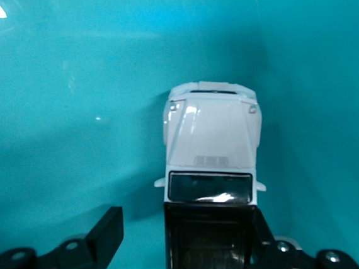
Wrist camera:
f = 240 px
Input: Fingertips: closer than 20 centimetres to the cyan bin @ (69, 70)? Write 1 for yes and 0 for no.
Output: 1
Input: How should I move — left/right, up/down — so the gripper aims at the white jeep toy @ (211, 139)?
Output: right 1.5 centimetres, up 5.8 centimetres
